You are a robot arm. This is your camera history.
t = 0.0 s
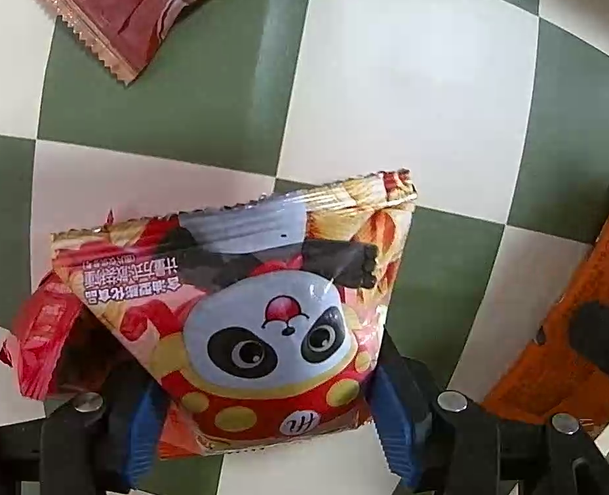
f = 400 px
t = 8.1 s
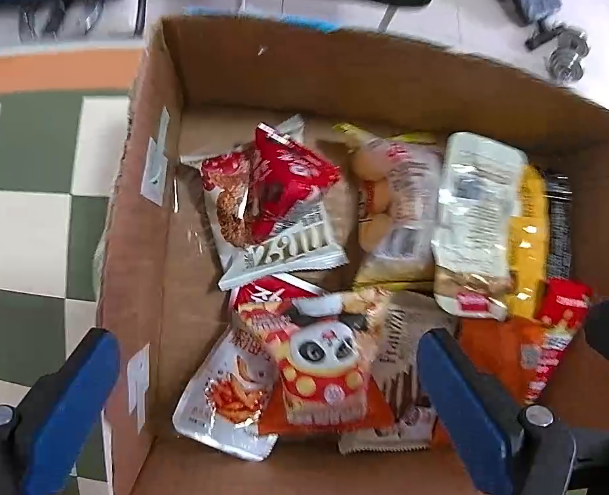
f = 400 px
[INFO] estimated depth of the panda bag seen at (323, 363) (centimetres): 20.8
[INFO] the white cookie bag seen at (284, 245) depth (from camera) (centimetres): 23.2
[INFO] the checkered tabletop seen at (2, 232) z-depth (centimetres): 22.8
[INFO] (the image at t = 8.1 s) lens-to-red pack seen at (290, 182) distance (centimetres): 22.5
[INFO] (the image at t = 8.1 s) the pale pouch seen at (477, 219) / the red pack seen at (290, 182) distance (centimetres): 11.6
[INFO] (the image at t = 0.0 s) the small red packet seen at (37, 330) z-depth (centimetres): 8.0
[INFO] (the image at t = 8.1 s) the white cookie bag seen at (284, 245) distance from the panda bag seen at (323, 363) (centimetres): 7.1
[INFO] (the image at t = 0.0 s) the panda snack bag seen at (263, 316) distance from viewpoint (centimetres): 7.9
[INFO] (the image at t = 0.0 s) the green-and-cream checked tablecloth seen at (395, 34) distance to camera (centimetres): 10.4
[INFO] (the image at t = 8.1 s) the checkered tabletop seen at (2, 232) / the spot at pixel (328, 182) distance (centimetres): 22.8
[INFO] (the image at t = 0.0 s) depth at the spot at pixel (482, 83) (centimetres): 11.1
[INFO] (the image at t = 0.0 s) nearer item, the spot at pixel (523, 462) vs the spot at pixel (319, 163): spot at pixel (523, 462)
